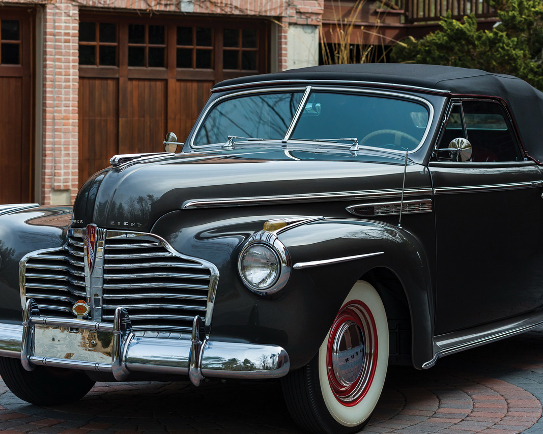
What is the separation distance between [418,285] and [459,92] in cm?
138

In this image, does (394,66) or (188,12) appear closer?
(394,66)

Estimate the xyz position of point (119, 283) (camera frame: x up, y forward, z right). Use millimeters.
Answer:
(-296, 4074, -678)

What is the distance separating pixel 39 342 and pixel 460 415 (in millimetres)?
2198

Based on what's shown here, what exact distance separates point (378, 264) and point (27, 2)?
28.6 feet

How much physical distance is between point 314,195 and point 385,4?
37.7 feet

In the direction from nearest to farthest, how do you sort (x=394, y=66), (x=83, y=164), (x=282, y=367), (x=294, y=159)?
(x=282, y=367) < (x=294, y=159) < (x=394, y=66) < (x=83, y=164)

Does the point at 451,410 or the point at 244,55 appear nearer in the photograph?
the point at 451,410

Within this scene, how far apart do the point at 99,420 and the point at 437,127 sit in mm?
2438

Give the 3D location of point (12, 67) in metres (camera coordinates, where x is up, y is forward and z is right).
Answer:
(1.98, 12.06, -3.41)

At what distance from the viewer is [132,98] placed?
12.6 metres

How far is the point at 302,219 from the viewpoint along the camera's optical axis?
412cm

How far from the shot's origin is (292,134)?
5.30 m

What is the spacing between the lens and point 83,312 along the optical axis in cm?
416

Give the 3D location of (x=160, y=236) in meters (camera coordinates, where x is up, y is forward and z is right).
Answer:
(-0.09, 4.03, -0.49)

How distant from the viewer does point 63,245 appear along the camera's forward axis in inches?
169

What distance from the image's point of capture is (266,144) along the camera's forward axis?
5.25m

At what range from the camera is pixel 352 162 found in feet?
15.5

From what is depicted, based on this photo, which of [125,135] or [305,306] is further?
[125,135]

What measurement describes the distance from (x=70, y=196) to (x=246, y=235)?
8.40 meters

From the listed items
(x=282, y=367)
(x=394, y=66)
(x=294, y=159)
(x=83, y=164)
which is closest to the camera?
(x=282, y=367)

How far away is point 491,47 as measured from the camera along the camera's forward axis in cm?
1238

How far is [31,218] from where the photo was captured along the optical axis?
4700 millimetres
